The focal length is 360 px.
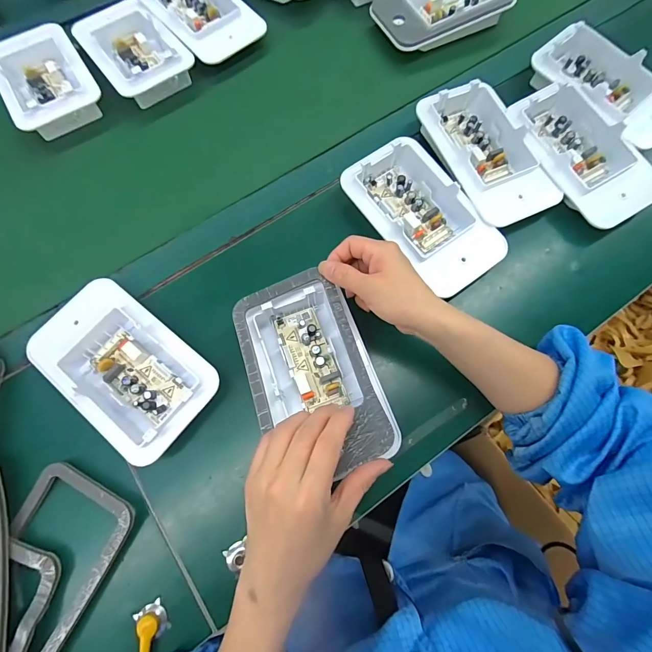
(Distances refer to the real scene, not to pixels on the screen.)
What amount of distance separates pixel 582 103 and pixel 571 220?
5.44 inches

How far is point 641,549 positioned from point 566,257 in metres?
0.280

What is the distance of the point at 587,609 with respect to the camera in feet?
0.763

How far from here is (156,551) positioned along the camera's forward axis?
308 millimetres

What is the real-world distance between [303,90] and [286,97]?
0.026 meters

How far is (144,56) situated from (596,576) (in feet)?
2.355

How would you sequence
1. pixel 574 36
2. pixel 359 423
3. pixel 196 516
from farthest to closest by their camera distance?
pixel 574 36 → pixel 196 516 → pixel 359 423

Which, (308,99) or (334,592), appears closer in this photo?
(334,592)

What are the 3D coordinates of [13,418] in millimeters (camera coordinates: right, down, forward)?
(-298, 89, 340)

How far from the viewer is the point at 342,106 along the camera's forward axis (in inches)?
19.97

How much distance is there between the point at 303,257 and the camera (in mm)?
437

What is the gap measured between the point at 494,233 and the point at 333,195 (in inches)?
7.12

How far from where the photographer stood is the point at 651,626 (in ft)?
0.622

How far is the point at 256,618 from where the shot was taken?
234 millimetres

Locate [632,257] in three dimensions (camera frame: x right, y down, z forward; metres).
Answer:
(0.333, -0.074, 0.387)

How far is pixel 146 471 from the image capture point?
32.4 cm

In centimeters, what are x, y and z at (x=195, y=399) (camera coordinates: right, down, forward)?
(-11.5, 6.5, 31.4)

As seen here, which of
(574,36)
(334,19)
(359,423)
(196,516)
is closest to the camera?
(359,423)

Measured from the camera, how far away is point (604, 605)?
22.4cm

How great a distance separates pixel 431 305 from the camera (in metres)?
0.284

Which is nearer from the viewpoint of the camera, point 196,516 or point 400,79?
point 196,516

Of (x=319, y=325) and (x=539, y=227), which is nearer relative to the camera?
(x=319, y=325)

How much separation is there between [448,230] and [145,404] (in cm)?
35.1
